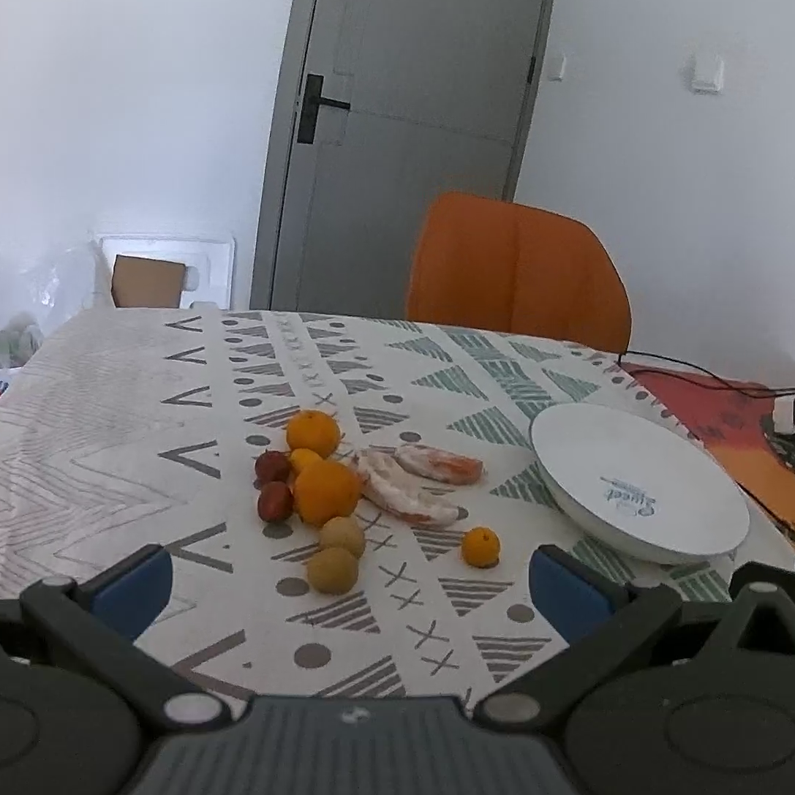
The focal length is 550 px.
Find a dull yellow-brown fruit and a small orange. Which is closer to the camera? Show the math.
Dull yellow-brown fruit: pixel (332, 570), depth ≈ 29.0 cm
Small orange: pixel (316, 431), depth ≈ 38.7 cm
Compare the depths: 29.0 < 38.7
Closer: dull yellow-brown fruit
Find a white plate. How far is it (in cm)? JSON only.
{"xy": [645, 491], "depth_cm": 42.8}
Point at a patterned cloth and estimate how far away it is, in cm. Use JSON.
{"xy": [129, 435], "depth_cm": 38.4}
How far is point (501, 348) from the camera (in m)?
0.676
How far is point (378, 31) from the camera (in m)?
1.449
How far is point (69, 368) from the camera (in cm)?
46.0
